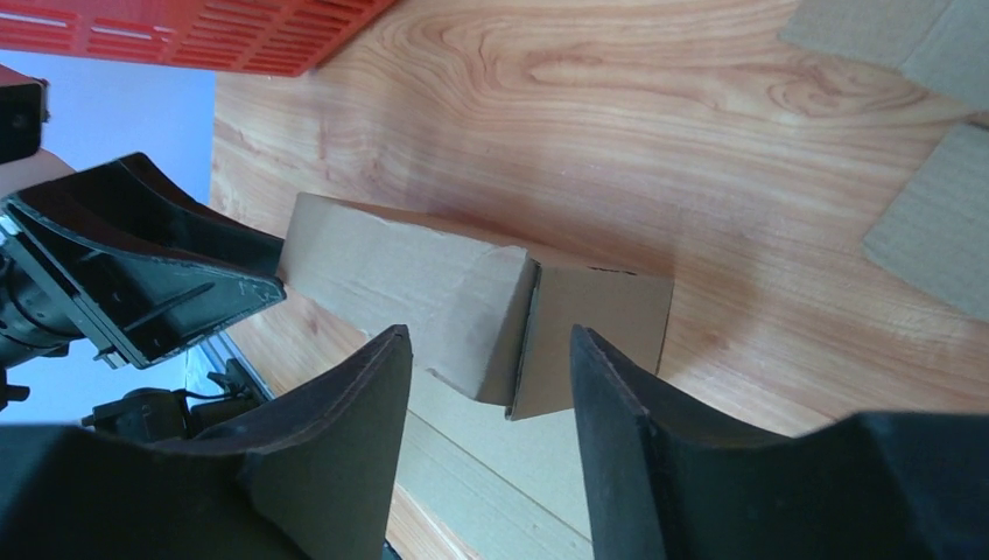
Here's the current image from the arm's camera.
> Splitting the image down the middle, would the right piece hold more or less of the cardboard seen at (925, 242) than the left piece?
More.
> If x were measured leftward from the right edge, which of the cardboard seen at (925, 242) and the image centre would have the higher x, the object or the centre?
The centre.
